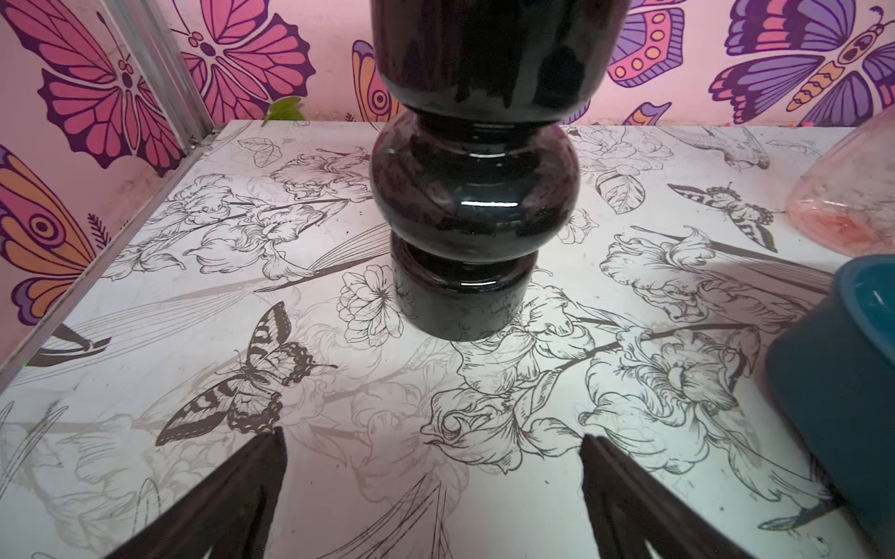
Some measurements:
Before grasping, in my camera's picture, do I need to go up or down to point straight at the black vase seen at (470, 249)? Up
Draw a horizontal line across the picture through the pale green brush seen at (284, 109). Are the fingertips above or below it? Below
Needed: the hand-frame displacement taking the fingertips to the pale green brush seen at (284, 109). Left: 0.175 metres, up: 0.084 metres, forward: 0.355 metres
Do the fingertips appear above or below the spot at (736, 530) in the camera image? Above
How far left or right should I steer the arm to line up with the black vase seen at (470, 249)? Right: 0.016 metres
